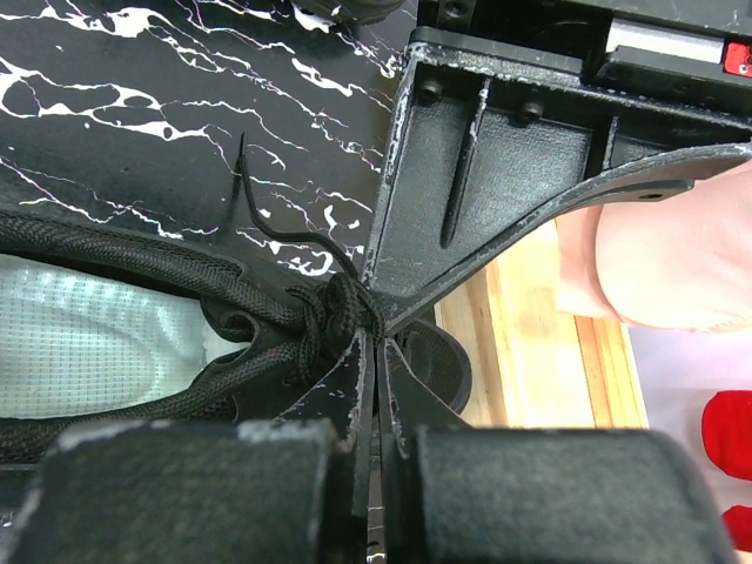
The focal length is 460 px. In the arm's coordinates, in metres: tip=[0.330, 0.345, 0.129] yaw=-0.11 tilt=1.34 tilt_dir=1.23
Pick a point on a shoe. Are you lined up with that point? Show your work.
Shoe: at (142, 286)
Where the gripper would land if lowered straight down: (220, 389)
Error right in the picture ~ -0.055 m
Error up in the picture ~ 0.026 m
Picture right, in the arm's axes = (cos(yaw), sin(yaw)) = (cos(-0.11), sin(-0.11)) = (0.994, -0.110)
Picture up, in the arm's axes = (-sin(yaw), cos(yaw)) = (0.110, 0.994)
Move = error right * picture right + error up * picture up = -0.055 * (0.994, -0.110) + 0.026 * (0.110, 0.994) = (-0.052, 0.032) m
Target = tip + move = (0.330, 0.345) + (-0.052, 0.032) = (0.278, 0.377) m
Length of the move = sqrt((-0.052)**2 + 0.032**2) = 0.061 m
Lined up (within 0.02 m)? 0.061 >= 0.02, so no
